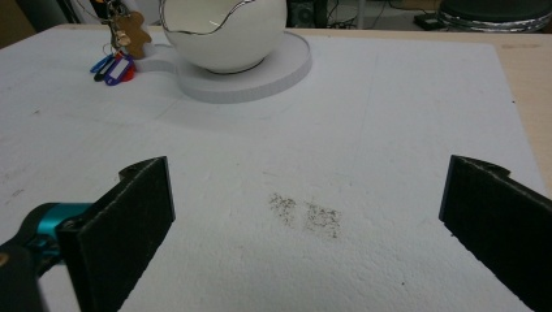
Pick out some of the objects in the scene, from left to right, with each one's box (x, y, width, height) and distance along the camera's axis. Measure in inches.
blue key tag: [104, 55, 29, 31]; 14.3 in
brown bear keychain: [116, 12, 36, 48]; 13.8 in
red key tag: [121, 64, 14, 18]; 14.5 in
round white board: [135, 32, 177, 72]; 12.8 in
white ceramic bowl: [160, 0, 126, 73]; 10.3 in

